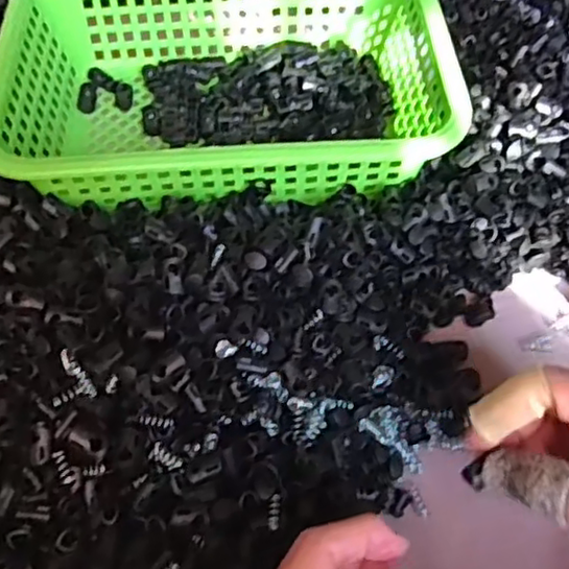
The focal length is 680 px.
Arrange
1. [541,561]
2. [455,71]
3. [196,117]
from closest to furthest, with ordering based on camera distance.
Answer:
1. [541,561]
2. [455,71]
3. [196,117]

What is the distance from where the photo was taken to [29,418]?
1.099ft

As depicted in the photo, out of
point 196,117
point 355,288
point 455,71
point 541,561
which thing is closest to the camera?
point 541,561

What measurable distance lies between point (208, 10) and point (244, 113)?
0.301 feet

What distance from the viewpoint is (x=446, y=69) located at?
440 mm

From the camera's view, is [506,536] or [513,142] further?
[513,142]

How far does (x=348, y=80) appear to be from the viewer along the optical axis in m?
0.522

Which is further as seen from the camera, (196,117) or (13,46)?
(196,117)

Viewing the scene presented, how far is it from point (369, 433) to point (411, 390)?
0.110ft

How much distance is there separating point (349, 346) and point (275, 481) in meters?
0.084

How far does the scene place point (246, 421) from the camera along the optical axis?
0.351 metres

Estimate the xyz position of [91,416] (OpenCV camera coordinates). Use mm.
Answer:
(-96, 66, 338)

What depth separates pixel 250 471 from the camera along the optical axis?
0.342 meters

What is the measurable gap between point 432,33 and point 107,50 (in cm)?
26.3

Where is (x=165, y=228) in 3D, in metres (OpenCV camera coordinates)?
(-0.071, -0.033, 0.407)

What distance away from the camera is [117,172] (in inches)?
16.74

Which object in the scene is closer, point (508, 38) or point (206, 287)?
point (206, 287)

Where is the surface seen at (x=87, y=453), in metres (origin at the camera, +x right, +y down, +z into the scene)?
(-0.097, 0.084, 0.334)

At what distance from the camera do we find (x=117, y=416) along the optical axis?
0.344m

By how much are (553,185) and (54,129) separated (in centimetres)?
35.4

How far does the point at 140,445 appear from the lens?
34.5 centimetres

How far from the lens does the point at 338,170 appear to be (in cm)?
42.9

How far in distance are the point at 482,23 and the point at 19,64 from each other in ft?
1.238
